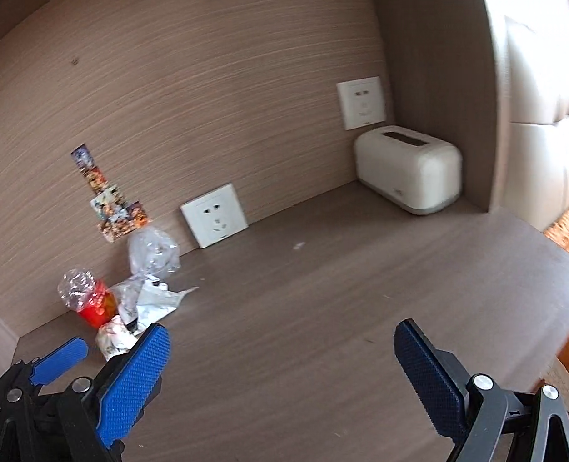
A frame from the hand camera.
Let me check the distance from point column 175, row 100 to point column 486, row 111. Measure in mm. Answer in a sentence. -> The 3D distance between point column 175, row 100 and point column 486, row 111 comes to 430 millimetres.
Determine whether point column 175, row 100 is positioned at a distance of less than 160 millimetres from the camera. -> No
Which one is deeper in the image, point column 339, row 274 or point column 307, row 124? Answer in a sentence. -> Depth comparison of point column 307, row 124 and point column 339, row 274: the farther is point column 307, row 124.
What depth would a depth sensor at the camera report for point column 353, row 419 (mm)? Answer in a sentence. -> From where the picture was taken, point column 353, row 419 is about 191 millimetres away.
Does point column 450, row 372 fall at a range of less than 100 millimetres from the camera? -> Yes
